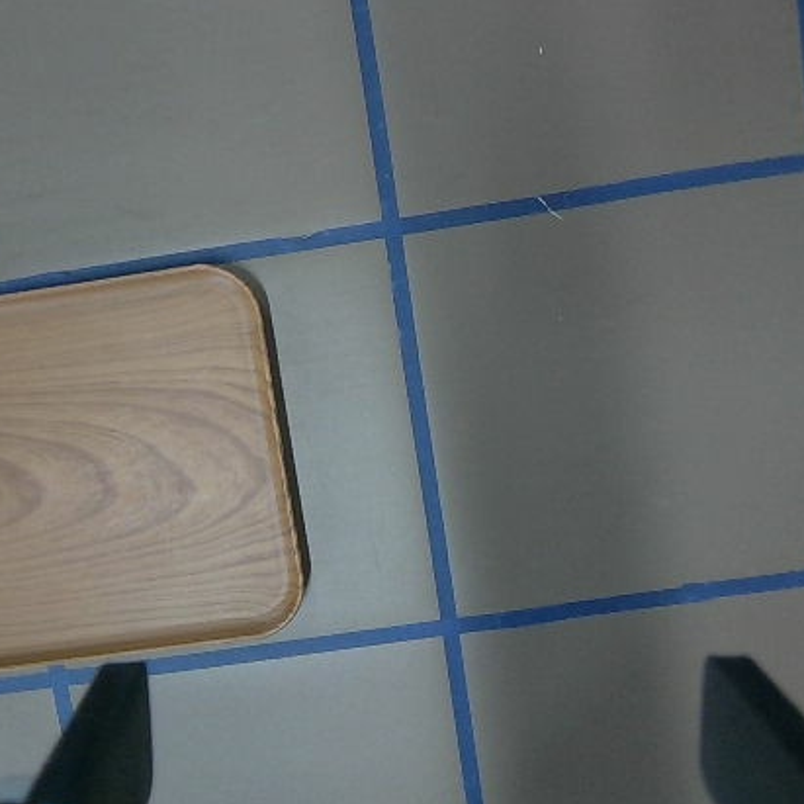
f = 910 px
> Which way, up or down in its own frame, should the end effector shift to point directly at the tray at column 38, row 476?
down
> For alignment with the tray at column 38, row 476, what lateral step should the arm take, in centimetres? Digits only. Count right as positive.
-20.2
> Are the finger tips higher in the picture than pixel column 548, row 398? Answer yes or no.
no
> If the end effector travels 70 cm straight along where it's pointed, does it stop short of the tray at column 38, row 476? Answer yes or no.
no
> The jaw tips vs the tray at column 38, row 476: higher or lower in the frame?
lower
